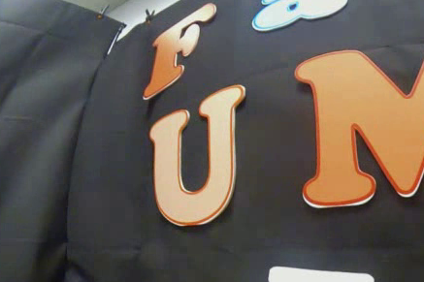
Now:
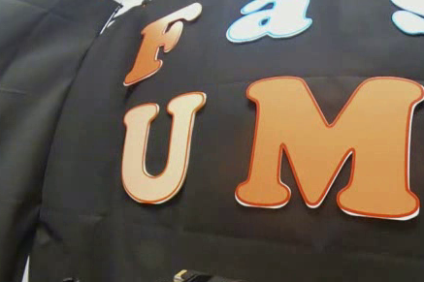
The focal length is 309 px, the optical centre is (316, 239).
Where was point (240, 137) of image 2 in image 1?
[295, 127]
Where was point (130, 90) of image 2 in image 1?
[151, 103]
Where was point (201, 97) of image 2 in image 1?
[239, 90]
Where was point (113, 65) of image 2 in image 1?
[127, 82]
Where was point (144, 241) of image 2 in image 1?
[193, 271]
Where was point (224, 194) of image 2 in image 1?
[287, 198]
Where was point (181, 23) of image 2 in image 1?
[197, 26]
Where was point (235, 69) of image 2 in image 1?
[272, 57]
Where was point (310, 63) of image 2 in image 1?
[360, 38]
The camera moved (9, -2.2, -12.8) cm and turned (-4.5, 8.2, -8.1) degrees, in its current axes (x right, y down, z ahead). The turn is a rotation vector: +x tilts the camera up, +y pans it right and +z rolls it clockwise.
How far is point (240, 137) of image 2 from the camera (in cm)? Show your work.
Same point in image 1: (295, 127)
Lens distortion: too large to triangulate
Depth by eye ≈ 59.0 cm
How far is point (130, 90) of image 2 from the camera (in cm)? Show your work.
Same point in image 1: (151, 103)
Lens distortion: too large to triangulate
Depth by eye ≈ 67.8 cm
